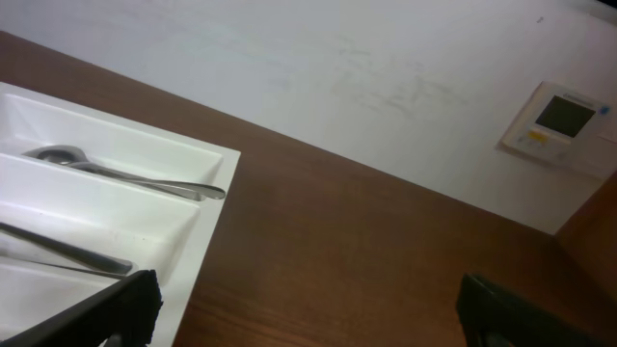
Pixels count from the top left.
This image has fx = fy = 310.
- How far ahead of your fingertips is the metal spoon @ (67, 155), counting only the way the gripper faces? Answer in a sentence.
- The approach depth from the fingertips to the metal spoon @ (67, 155) is about 0.241 metres.
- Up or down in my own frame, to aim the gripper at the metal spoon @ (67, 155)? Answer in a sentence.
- For pointing at the metal spoon @ (67, 155), the required vertical shift in the tool frame is down.
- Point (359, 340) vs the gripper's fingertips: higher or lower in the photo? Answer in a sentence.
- In the photo, point (359, 340) appears lower than the gripper's fingertips.
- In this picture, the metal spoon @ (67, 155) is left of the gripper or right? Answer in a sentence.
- Relative to the end effector, the metal spoon @ (67, 155) falls on the left.
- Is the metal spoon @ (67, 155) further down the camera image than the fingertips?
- No.
